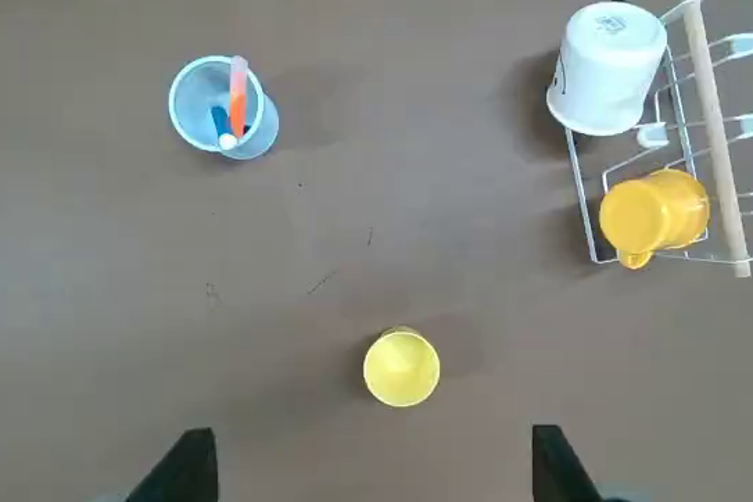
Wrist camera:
Looking down the gripper's axis, how far ahead of the tips is the yellow IKEA cup at pixel (658,211)? Round it.
Answer:
30 centimeters
Align with the yellow IKEA cup at pixel (658,211): left or right?
Answer:
right
Up or down, and how much, to bring the fingers in line with the yellow IKEA cup at pixel (658,211) in the wrist camera picture? Round it.
Answer:
up: 4 centimeters
